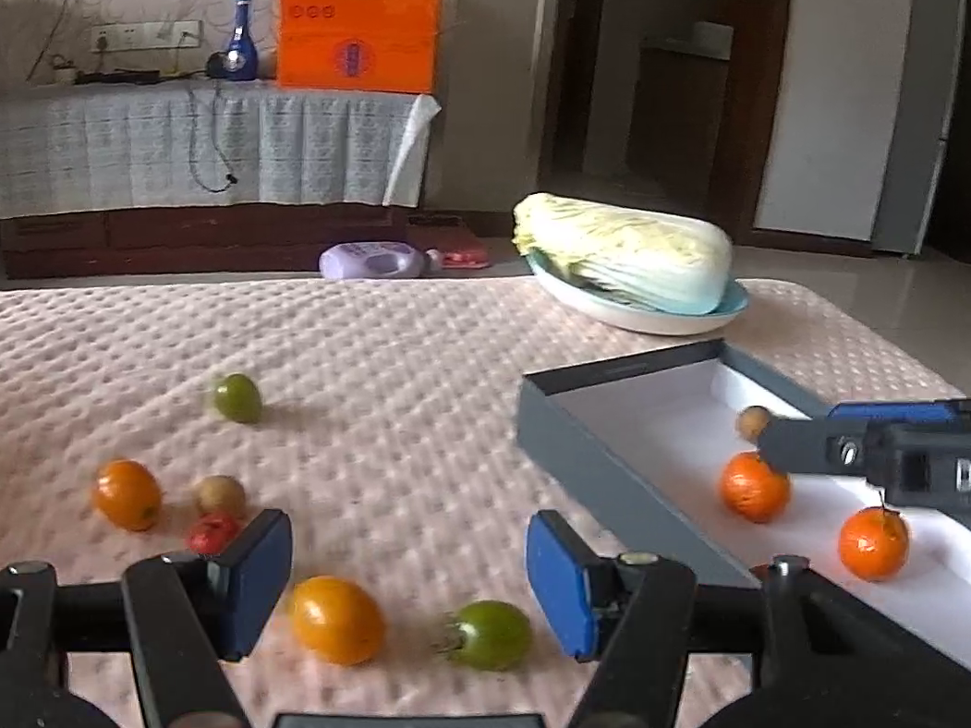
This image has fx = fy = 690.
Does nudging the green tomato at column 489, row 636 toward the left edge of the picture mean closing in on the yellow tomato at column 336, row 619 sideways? yes
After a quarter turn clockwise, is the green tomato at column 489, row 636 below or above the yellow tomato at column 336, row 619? below
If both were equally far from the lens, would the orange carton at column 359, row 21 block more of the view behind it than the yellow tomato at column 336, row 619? yes
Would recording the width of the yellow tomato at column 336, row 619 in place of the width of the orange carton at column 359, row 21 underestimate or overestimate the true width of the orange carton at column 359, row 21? underestimate
